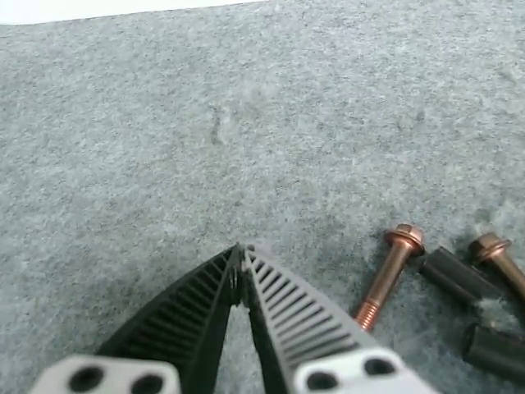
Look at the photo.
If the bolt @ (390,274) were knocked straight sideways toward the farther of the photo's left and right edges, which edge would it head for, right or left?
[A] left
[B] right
A
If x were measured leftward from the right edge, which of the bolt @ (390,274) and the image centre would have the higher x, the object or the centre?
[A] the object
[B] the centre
B
